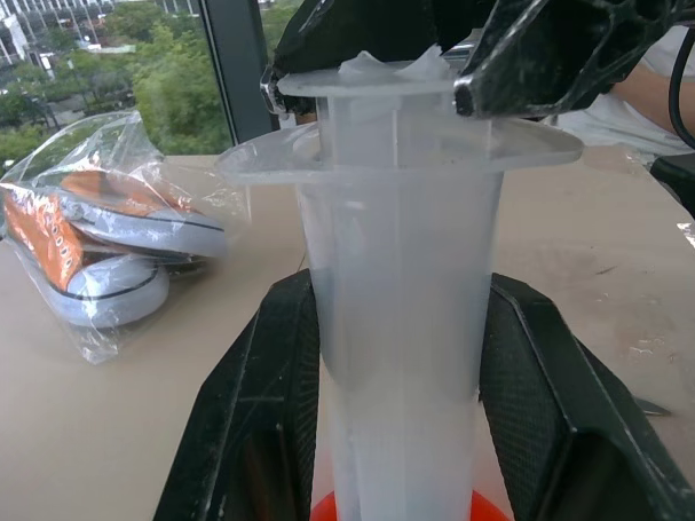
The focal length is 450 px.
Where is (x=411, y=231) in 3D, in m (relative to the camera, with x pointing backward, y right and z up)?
(-0.074, 0.011, 0.005)

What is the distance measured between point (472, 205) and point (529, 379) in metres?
0.028

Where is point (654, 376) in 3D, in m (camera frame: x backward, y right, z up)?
(-0.279, 0.194, -0.073)

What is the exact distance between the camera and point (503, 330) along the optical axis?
0.078 meters

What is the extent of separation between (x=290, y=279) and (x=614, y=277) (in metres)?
0.354

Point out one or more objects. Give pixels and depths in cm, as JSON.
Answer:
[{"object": "syringe barrel", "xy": [403, 324], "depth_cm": 8.2}]

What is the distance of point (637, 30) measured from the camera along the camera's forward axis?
61mm

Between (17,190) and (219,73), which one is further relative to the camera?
(219,73)

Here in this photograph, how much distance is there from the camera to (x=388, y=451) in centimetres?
9.5

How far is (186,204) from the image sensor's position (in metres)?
0.373

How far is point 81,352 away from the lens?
0.339m

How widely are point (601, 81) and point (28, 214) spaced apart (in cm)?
48.6

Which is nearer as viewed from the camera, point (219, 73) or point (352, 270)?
point (352, 270)

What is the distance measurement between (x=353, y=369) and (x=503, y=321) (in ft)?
0.099

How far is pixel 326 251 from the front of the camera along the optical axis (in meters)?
0.082

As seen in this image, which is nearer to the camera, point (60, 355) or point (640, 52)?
point (640, 52)

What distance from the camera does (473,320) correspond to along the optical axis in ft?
0.275

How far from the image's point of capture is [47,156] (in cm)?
44.0
